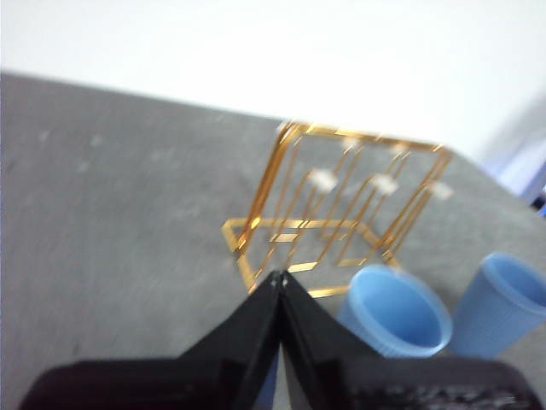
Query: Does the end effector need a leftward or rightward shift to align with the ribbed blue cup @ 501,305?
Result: Right.
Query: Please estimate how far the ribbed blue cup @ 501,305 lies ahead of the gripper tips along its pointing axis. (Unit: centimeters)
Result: 22.2 cm.
